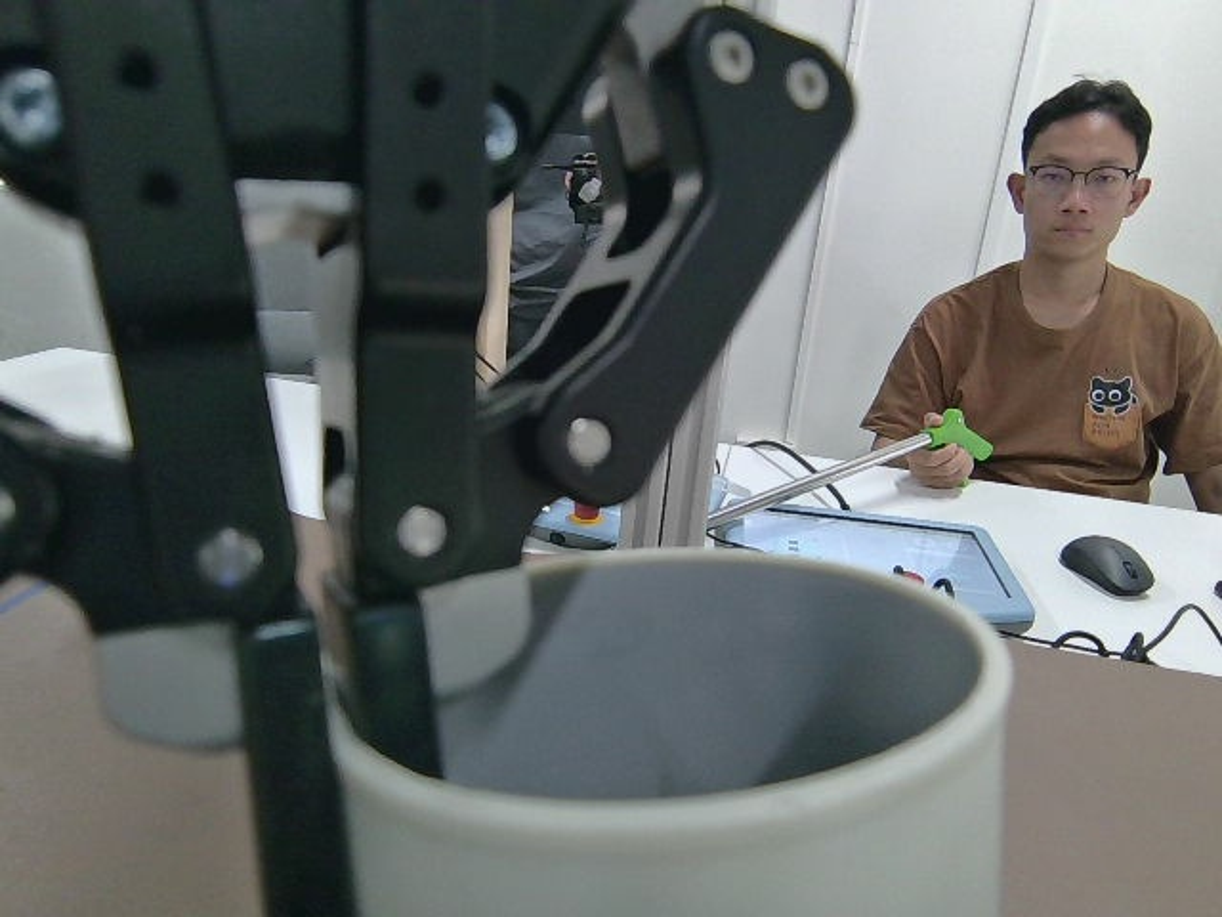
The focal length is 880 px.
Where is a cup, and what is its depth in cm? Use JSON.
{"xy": [688, 767], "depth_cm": 15.4}
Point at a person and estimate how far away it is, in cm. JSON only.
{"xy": [1072, 362], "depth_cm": 142.5}
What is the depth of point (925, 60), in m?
2.23
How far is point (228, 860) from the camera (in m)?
0.39
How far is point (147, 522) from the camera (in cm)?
8.6
